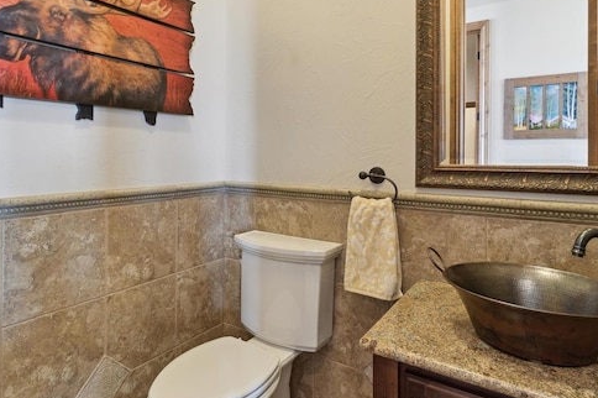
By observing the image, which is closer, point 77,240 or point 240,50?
point 77,240

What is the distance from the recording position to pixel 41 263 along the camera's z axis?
3.80ft

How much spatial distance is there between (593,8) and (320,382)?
1.59 meters

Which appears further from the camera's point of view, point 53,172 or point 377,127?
point 377,127

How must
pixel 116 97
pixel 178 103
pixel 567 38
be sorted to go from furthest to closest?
pixel 178 103, pixel 116 97, pixel 567 38

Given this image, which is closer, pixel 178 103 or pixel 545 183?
pixel 545 183

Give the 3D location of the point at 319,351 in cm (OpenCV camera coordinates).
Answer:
(8, 63, 160)

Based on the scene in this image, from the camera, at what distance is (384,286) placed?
1337mm

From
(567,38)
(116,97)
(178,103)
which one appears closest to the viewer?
(567,38)

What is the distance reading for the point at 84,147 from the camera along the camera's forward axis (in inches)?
49.4

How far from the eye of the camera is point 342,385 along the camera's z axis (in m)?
1.56

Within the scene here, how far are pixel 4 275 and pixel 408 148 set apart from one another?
4.41 ft

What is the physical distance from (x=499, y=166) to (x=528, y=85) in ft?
0.84

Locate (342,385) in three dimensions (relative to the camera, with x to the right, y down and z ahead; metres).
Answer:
(0.17, 0.74, 1.56)

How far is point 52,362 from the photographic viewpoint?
3.95 feet

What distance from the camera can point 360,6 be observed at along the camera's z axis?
1393mm

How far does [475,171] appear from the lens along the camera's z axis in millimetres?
1229

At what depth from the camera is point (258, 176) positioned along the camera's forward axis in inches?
67.8

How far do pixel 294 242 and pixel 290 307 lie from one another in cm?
25

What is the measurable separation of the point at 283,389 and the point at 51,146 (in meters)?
1.26

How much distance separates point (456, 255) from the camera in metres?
1.28

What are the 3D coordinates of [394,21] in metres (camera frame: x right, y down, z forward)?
(0.34, -0.64, 1.32)

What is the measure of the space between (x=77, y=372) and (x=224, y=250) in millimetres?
745
